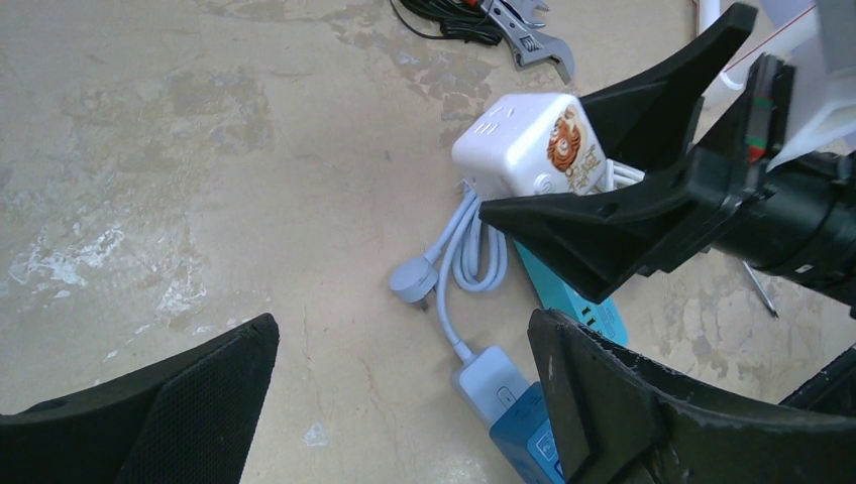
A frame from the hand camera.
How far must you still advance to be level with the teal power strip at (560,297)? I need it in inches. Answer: 4.9
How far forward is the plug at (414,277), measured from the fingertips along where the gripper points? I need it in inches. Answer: 4.9
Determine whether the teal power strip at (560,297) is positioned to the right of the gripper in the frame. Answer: Yes.
